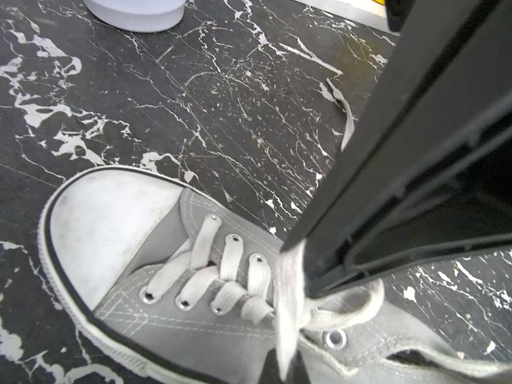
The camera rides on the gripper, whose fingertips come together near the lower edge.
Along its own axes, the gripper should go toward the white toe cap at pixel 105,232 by 9 cm to the left and 3 cm up.
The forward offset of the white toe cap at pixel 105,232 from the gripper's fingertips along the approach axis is 4 cm.
